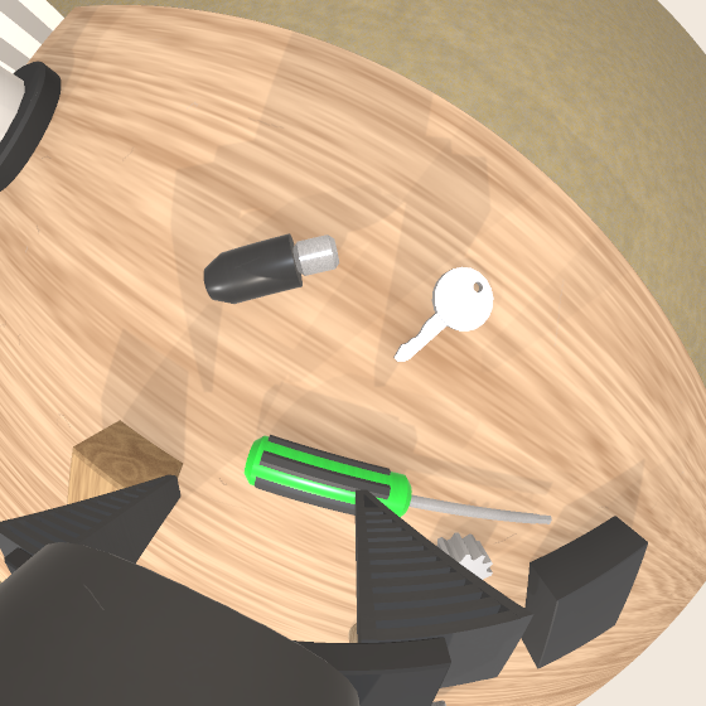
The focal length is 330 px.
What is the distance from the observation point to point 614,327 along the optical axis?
12.4 centimetres

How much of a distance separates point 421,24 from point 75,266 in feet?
5.011

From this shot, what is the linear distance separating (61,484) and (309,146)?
21.6 cm

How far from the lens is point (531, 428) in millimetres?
128

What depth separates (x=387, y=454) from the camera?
0.412ft

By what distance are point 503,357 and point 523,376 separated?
0.53 inches

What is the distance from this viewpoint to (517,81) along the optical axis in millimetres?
868

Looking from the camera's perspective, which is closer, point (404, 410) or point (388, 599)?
point (388, 599)

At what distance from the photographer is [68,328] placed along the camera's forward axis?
0.112m

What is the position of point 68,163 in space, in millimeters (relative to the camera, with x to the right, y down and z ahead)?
(-144, -96, 100)

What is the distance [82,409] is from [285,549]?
11.8cm

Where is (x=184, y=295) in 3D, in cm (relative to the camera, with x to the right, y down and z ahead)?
(-6.5, -2.2, 11.4)

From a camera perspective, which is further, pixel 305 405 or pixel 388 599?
pixel 305 405

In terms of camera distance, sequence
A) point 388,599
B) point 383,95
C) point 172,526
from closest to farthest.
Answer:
1. point 388,599
2. point 383,95
3. point 172,526

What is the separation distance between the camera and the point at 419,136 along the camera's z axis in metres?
0.109

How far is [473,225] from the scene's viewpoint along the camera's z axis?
11.5cm

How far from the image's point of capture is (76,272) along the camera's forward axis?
109 mm
